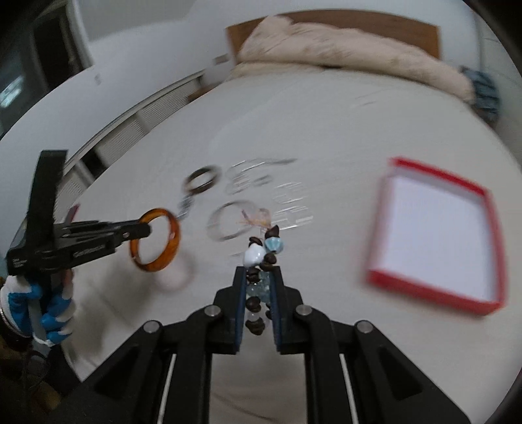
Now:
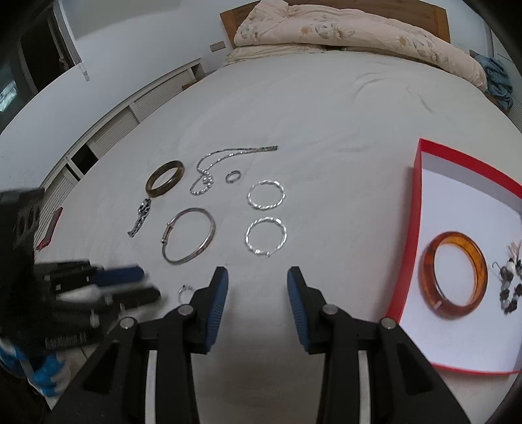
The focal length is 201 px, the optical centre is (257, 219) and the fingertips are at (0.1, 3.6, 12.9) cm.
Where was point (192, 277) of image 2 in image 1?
[234, 250]
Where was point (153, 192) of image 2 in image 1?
[194, 190]
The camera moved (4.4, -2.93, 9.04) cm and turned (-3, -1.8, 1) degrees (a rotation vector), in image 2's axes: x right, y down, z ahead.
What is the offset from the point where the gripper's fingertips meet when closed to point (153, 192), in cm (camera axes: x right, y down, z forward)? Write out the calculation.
Match in image 1: (194, 190)
Lens distortion: too large to triangulate
Depth ~ 27.4 cm
Right of the camera ~ -15.8 cm
Down from the camera ~ -4.1 cm
Offset = (right, down, depth) - fingertips = (-15.8, -4.1, 27.4) - (0.1, 3.6, 12.9) = (-15.9, -7.7, 14.5) cm
Would closing now pinch that exact spot? no
